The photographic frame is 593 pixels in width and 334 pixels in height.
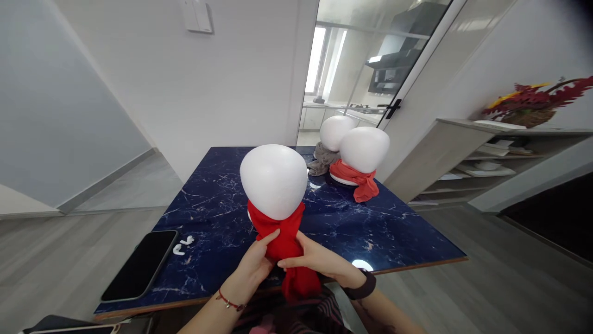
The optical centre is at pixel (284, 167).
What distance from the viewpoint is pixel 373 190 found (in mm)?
494

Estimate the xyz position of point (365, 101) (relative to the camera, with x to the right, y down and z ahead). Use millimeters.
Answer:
(1356, -1482, 2416)

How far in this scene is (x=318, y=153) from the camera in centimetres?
74.8

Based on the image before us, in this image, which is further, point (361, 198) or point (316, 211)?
point (361, 198)

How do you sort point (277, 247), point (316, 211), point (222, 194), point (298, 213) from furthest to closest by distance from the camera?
point (222, 194) > point (316, 211) > point (298, 213) > point (277, 247)

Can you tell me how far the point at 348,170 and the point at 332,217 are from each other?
0.795 ft

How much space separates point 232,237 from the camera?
386 millimetres

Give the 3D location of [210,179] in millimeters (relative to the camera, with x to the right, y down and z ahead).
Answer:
(-309, 64, 598)

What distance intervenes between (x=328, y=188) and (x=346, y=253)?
27.8 centimetres

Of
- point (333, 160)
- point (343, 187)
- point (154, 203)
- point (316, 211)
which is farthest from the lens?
point (154, 203)

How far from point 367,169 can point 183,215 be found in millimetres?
640

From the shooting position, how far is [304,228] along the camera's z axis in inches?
16.41

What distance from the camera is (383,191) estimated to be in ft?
1.86

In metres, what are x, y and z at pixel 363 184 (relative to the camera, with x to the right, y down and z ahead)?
(0.308, 0.087, 0.561)

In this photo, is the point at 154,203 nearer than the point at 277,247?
No

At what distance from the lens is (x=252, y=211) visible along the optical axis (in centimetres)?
38.5

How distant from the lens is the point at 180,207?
1.524 ft

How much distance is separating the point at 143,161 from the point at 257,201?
2.44 meters

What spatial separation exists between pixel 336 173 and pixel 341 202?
16.0 centimetres

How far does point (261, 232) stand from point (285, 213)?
8.8cm

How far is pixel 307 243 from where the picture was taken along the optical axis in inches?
11.51

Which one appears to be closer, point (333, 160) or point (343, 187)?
point (343, 187)

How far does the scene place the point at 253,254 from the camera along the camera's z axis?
27.2 cm
